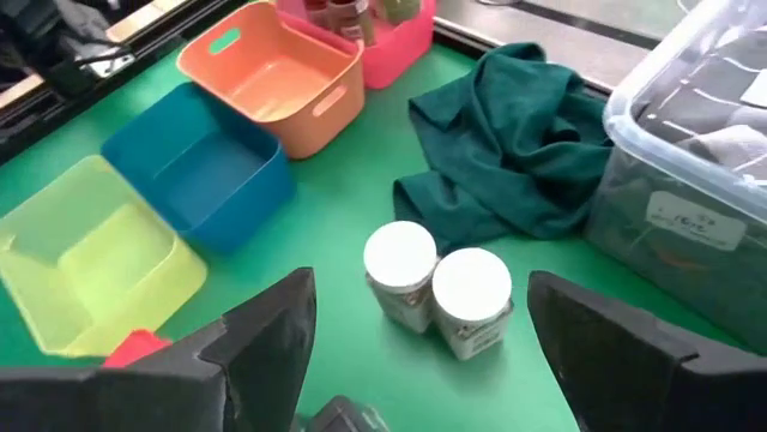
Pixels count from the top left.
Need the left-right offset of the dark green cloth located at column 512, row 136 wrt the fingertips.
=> 99 millimeters right
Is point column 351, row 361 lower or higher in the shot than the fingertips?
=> lower
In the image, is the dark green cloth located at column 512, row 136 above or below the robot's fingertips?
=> above
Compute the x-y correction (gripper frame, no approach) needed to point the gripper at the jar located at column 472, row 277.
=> 41 millimeters right, then 59 millimeters down
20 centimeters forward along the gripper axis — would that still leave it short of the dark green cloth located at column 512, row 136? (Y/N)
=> Y
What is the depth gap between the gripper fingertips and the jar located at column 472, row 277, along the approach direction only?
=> 109 millimeters
